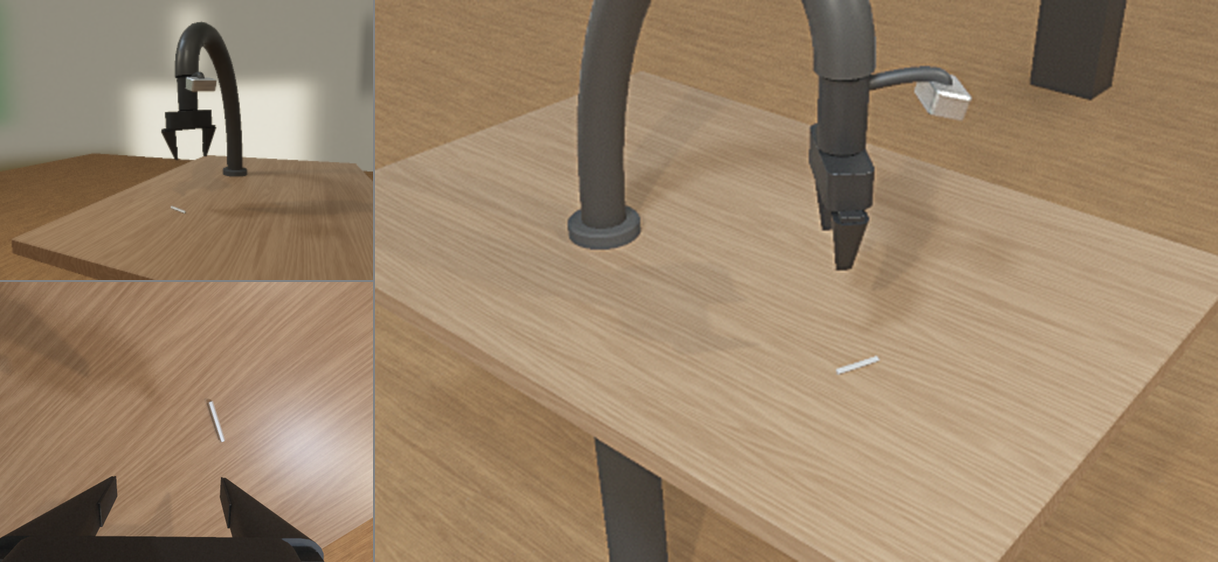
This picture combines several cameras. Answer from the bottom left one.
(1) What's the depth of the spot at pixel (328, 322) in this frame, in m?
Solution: Roughly 0.245 metres.
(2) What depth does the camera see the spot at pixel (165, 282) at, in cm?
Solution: The spot at pixel (165, 282) sits about 24.2 centimetres away.
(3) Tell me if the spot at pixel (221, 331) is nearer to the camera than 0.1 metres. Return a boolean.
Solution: false
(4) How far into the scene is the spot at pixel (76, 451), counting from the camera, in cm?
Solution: I'd say 29.2 centimetres.
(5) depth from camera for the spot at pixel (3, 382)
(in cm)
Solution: About 27.4 centimetres from the camera.
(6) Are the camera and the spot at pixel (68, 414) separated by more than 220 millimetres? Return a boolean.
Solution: true
